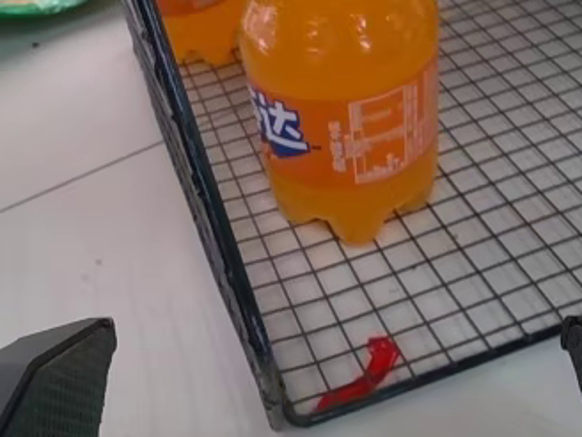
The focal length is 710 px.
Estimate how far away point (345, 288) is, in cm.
24.6
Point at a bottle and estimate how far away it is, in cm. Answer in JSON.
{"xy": [339, 16], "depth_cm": 19.3}
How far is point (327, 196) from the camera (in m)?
0.24
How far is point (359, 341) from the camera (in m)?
0.23
